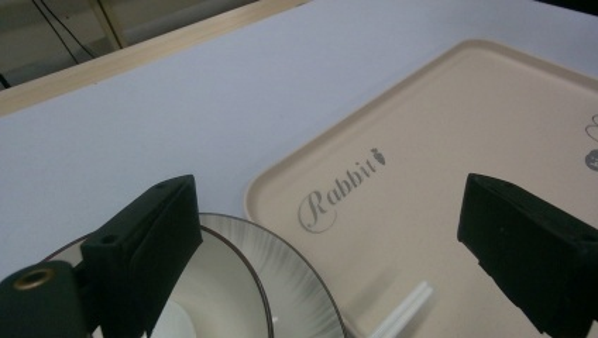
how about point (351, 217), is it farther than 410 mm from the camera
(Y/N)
N
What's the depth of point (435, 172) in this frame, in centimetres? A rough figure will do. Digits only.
26
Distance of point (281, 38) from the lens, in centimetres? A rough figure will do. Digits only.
42
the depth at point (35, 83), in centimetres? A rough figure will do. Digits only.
39
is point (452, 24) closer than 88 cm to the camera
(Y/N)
Y
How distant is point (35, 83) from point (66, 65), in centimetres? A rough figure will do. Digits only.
112
